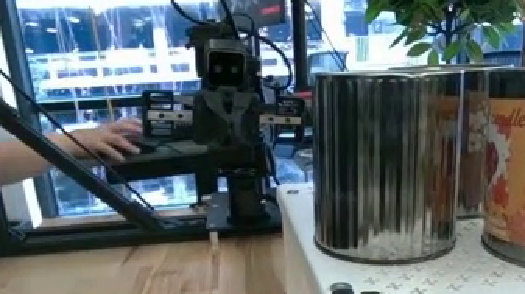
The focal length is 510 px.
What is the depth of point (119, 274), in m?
0.641
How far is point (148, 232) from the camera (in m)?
0.748
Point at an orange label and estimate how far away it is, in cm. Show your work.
Pixel: (522, 115)
Endpoints: (516, 244), (523, 98)
Span in pixels = √((523 − 516)² + (244 − 98)²) = 146 px
True span ≈ 6.7 cm
Depth = focal length × true span / span in pixels = 510 × 6.7 / 146 = 23.4 cm
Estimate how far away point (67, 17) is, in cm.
318.0
